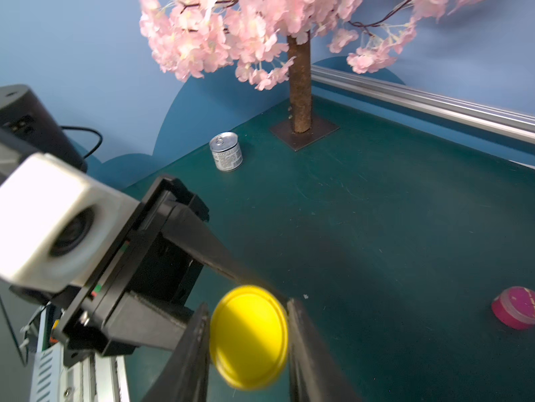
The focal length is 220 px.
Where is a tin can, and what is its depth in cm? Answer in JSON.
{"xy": [225, 147], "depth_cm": 55.4}
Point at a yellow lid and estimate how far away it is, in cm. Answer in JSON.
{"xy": [249, 334], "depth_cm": 8.7}
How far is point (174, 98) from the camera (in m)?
0.62
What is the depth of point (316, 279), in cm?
35.3
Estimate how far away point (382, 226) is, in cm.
39.0
